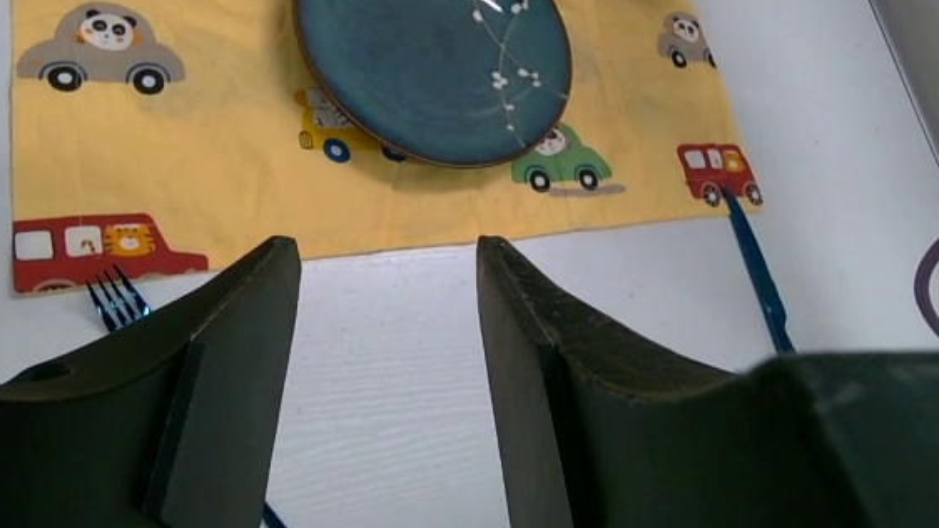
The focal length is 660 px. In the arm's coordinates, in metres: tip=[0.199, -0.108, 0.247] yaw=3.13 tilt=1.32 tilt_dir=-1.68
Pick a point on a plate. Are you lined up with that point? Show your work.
Plate: at (431, 34)
Going straight down, the gripper lands at: (244, 371)
Gap right in the image: about 0.111 m
Gap up in the image: about 0.241 m
Image right, in the arm's axes = (cos(yaw), sin(yaw)) = (cos(3.13), sin(3.13)) = (-1.000, 0.012)
Image up, in the arm's axes = (-sin(yaw), cos(yaw)) = (-0.012, -1.000)
Move = gap right * image right + gap up * image up = 0.111 * (-1.000, 0.012) + 0.241 * (-0.012, -1.000) = (-0.114, -0.240) m
Target = tip + move = (0.199, -0.108) + (-0.114, -0.240) = (0.085, -0.348) m
Length of the move = sqrt((-0.114)^2 + (-0.240)^2) = 0.266 m
Lined up (within 0.02 m)? 0.266 >= 0.02, so no
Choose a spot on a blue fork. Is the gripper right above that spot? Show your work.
Blue fork: at (121, 308)
Going straight down, the gripper lands at: (244, 371)
Gap right in the image: about -0.067 m
Gap up in the image: about 0.029 m
Image right, in the arm's axes = (cos(yaw), sin(yaw)) = (cos(3.13), sin(3.13)) = (-1.000, 0.012)
Image up, in the arm's axes = (-sin(yaw), cos(yaw)) = (-0.012, -1.000)
Move = gap right * image right + gap up * image up = -0.067 * (-1.000, 0.012) + 0.029 * (-0.012, -1.000) = (0.067, -0.030) m
Target = tip + move = (0.199, -0.108) + (0.067, -0.030) = (0.266, -0.138) m
Length of the move = sqrt(0.067^2 + (-0.030)^2) = 0.073 m
Lined up (within 0.02 m)? 0.073 >= 0.02, so no
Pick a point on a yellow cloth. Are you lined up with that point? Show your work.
Yellow cloth: at (206, 157)
Going straight down, the gripper lands at: (244, 371)
Gap right in the image: about -0.034 m
Gap up in the image: about 0.123 m
Image right, in the arm's axes = (cos(yaw), sin(yaw)) = (cos(3.13), sin(3.13)) = (-1.000, 0.012)
Image up, in the arm's axes = (-sin(yaw), cos(yaw)) = (-0.012, -1.000)
Move = gap right * image right + gap up * image up = -0.034 * (-1.000, 0.012) + 0.123 * (-0.012, -1.000) = (0.033, -0.123) m
Target = tip + move = (0.199, -0.108) + (0.033, -0.123) = (0.232, -0.231) m
Length of the move = sqrt(0.033^2 + (-0.123)^2) = 0.127 m
Lined up (within 0.02 m)? 0.127 >= 0.02, so no
